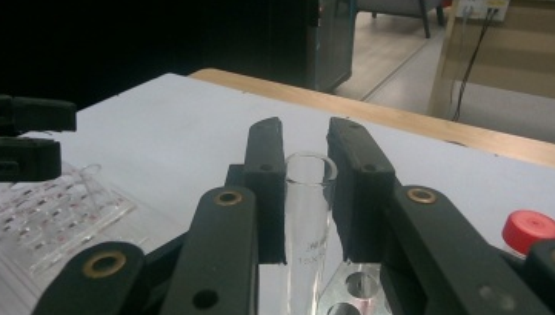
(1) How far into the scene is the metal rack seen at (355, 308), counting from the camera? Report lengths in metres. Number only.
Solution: 0.2
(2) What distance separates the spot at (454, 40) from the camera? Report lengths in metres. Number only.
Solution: 1.4
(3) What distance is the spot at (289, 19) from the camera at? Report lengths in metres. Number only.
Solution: 1.5
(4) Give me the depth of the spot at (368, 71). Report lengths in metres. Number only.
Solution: 2.5
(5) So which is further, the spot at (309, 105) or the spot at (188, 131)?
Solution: spot at (309, 105)
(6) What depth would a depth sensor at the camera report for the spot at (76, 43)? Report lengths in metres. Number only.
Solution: 1.0
